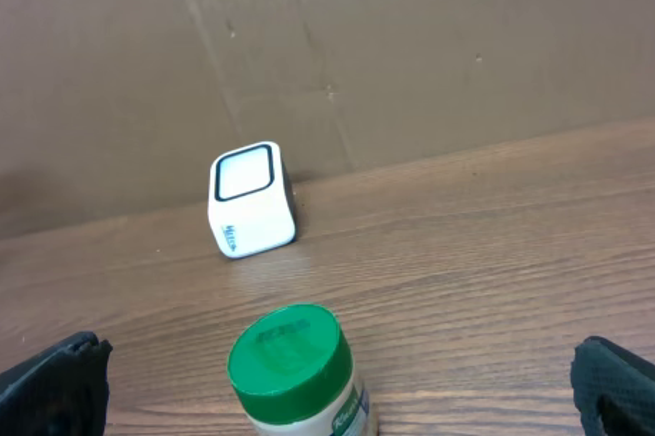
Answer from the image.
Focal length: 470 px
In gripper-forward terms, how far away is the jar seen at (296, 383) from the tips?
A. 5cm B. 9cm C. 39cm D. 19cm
B.
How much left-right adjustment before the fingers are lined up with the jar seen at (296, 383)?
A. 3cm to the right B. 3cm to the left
B.
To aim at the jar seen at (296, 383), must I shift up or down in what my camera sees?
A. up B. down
B.
